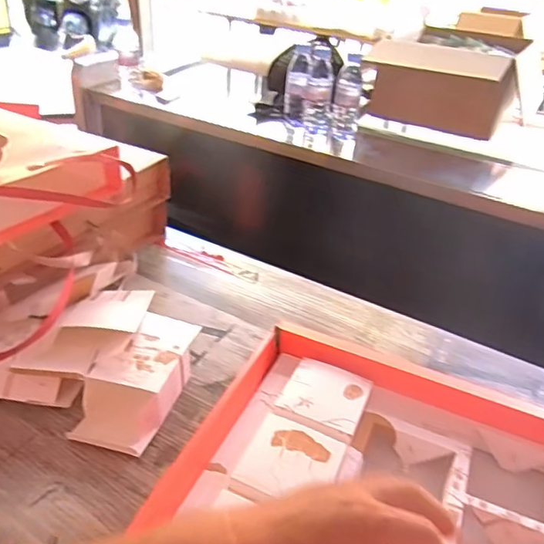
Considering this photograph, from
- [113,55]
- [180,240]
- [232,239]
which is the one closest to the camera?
[180,240]

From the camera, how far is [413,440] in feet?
1.820

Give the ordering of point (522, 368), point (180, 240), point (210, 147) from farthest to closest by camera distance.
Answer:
point (210, 147), point (180, 240), point (522, 368)

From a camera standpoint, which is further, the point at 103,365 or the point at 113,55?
the point at 113,55

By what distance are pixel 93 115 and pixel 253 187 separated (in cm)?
83.1

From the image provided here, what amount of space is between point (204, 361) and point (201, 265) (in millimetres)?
235

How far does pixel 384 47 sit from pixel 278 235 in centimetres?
111.7

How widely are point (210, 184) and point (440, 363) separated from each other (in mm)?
1652

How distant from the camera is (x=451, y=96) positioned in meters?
1.224

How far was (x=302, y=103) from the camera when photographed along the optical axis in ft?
3.936

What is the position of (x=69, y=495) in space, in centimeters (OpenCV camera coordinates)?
(-19.9, 22.0, 50.5)

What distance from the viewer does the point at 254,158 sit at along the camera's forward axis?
83.59 inches

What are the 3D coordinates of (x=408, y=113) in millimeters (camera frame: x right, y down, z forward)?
(343, -398, 1299)

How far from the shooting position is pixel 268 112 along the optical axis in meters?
1.315

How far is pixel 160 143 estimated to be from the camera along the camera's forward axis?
2061mm

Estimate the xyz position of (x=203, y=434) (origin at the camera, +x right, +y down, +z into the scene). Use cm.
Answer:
(-6.6, 15.7, 49.7)

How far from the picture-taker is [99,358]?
1.958 ft

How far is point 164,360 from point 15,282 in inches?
10.10

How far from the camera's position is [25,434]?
0.558 meters

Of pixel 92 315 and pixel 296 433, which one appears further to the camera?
pixel 92 315

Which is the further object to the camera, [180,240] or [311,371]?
[180,240]

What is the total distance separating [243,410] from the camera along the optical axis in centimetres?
55.3

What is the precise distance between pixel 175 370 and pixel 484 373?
0.412 m
